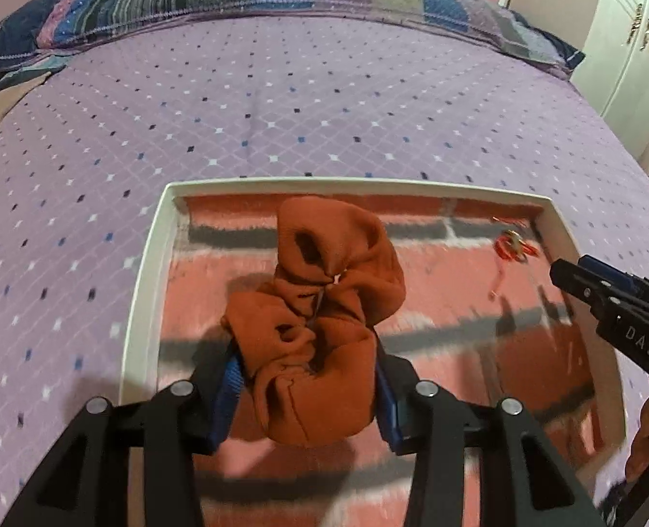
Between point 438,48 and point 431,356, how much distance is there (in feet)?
2.271

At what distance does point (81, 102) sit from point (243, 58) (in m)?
0.268

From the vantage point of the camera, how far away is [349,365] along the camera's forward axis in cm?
9.4

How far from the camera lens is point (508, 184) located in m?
0.274

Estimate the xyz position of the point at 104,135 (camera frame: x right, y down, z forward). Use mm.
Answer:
(-250, -146, 249)

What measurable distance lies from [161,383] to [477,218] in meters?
0.265

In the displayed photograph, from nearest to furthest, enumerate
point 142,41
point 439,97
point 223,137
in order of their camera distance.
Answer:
1. point 223,137
2. point 439,97
3. point 142,41

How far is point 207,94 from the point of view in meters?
0.302

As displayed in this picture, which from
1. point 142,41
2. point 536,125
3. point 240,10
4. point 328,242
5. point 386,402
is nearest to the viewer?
point 386,402

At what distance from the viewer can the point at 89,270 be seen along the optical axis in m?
0.168

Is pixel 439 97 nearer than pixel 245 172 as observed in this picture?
No

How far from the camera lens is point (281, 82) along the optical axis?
0.323 meters

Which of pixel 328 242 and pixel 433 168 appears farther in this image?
pixel 433 168

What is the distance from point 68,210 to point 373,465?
1.002ft

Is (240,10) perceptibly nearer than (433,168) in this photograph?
No

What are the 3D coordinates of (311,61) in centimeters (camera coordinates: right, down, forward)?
(-1.4, -30.1, 37.1)

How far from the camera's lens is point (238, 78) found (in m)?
0.328

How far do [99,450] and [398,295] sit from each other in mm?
117

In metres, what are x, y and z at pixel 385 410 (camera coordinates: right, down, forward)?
(0.019, 0.044, 0.080)

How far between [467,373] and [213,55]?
0.534 meters

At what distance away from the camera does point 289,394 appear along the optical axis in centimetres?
9.1

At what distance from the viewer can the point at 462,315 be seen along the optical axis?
186 millimetres

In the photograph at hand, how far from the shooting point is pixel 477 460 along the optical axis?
0.441 feet
